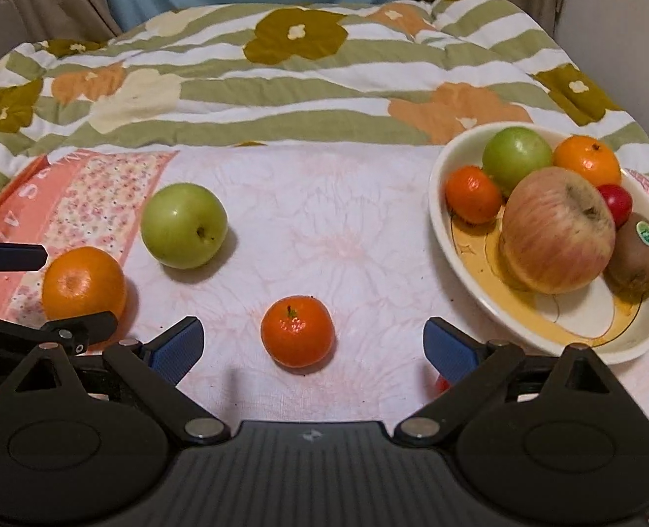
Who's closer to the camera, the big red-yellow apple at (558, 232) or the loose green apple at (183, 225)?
big red-yellow apple

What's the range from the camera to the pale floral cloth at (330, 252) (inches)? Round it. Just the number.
9

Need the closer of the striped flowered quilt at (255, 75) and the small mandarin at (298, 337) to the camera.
small mandarin

